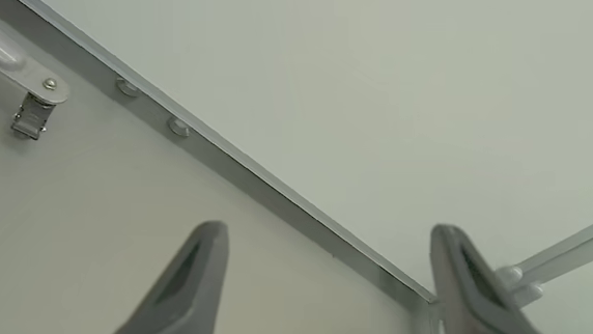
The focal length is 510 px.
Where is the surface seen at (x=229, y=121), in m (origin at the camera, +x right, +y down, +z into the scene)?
(-0.094, -0.065, 0.735)

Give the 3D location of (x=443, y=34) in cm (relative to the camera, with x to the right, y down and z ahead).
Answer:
(17.8, -16.0, 62.0)

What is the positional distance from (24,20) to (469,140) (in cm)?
64.6

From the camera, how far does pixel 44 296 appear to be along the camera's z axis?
528 millimetres

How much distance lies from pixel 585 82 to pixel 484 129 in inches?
5.24

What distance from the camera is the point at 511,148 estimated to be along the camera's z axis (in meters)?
0.70

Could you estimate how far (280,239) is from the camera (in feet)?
2.74

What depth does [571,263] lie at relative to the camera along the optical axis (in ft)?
2.72

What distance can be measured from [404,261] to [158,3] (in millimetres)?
557

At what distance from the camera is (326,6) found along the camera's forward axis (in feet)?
2.03

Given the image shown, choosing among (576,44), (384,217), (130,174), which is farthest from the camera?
(384,217)

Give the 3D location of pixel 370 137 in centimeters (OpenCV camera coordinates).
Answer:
(10.7, -4.3, 72.3)

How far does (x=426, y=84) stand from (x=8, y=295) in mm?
540

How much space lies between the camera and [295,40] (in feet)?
2.13

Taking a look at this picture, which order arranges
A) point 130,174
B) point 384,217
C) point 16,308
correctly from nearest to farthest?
point 16,308
point 130,174
point 384,217

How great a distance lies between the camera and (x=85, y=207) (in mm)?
626

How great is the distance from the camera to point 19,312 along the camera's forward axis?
50.2 cm

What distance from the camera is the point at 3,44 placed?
57.6cm

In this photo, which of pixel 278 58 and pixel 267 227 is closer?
pixel 278 58

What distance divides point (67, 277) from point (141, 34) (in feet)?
1.04

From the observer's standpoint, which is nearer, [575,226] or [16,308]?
[16,308]

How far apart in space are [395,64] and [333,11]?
103 mm
